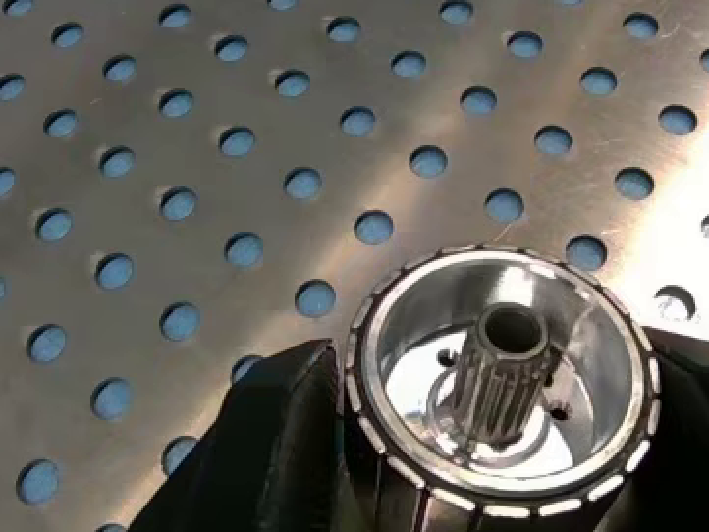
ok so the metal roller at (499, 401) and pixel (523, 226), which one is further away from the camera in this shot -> The more distant is pixel (523, 226).
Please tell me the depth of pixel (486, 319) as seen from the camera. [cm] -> It's about 8.9 centimeters away.
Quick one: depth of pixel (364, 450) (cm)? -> The camera is 9.0 centimeters from pixel (364, 450).
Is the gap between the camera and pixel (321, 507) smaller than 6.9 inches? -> yes
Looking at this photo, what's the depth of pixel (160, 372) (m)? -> Somewhere near 0.119 meters.
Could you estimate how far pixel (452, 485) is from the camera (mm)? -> Looks like 81 millimeters.
